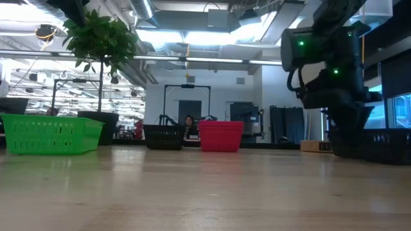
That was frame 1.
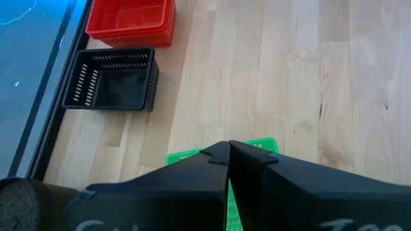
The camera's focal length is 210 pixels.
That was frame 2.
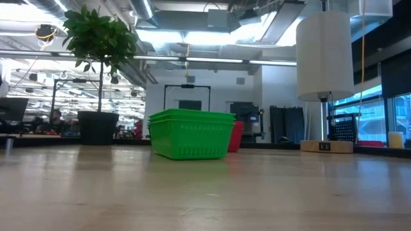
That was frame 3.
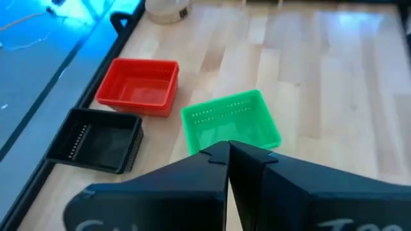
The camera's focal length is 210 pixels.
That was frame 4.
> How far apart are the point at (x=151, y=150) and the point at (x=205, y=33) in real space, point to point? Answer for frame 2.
8.9 in
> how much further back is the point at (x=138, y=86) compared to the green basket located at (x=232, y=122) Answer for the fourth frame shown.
2.6 in
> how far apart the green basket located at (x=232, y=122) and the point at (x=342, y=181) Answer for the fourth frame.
14.2 in
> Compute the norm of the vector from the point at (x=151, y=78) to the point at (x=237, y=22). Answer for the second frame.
7.1 in
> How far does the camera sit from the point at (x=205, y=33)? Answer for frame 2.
14.7 in
